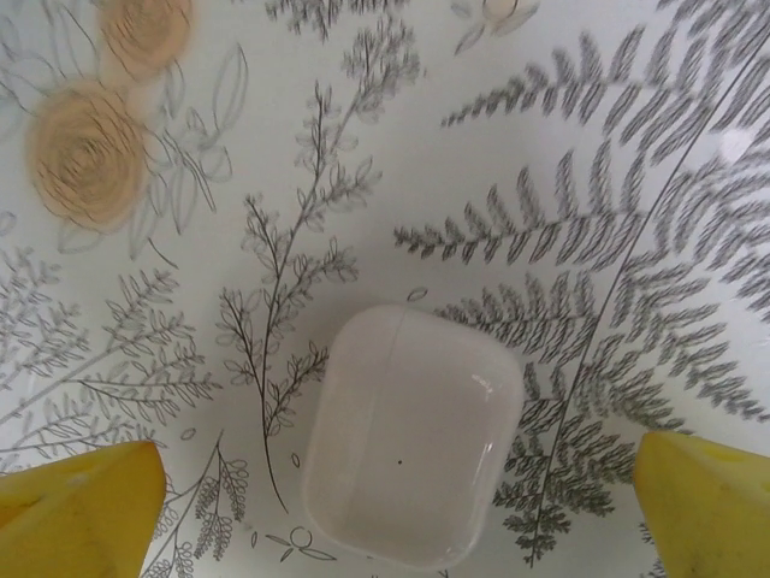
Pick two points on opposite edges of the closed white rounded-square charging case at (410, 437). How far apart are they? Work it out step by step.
True size ≈ 5.0 cm
Edges: (318, 409), (503, 466)
Apparent size = √((503 - 318)² + (466 - 409)²) = 194 px
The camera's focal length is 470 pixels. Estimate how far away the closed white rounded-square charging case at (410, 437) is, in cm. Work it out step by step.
Distance = focal length × true size / apparent size = 470 × 5.0 / 194 = 12.1 cm
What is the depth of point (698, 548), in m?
0.077
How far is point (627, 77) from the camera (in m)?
0.099
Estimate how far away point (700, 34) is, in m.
0.095
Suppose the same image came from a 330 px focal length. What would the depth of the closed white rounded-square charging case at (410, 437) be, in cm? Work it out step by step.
Distance = focal length × true size / apparent size = 330 × 5.0 / 194 = 8.5 cm
